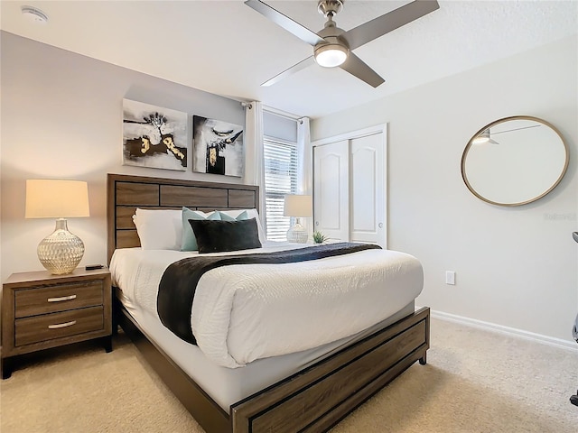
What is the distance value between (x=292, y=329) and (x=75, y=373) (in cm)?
181

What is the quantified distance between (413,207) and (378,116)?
1.28 metres

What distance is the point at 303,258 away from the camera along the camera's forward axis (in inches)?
69.3

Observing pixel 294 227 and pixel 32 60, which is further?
pixel 294 227

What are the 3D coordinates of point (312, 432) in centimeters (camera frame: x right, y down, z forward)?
(11, 97, 133)

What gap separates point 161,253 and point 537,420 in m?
2.54

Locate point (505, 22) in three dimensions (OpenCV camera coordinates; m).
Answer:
(1.69, -1.52, 2.31)

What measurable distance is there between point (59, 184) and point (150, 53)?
56.1 inches

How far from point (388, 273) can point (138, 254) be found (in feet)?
6.08

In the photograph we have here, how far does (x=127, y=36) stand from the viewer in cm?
246

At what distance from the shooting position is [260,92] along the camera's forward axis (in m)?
3.62

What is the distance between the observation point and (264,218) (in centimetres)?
405

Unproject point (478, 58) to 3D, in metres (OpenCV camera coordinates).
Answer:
(1.82, -1.53, 2.84)

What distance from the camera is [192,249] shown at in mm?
2568

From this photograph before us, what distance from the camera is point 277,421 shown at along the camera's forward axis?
119cm

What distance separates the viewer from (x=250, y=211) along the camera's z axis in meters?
3.43

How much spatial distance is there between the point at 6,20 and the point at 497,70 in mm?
4244

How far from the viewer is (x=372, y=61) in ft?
9.59

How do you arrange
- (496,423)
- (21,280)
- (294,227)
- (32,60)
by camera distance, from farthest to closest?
(294,227), (32,60), (21,280), (496,423)

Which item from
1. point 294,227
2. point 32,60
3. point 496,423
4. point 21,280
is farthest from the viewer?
point 294,227

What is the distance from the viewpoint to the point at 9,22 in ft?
7.49

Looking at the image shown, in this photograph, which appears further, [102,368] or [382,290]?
[102,368]
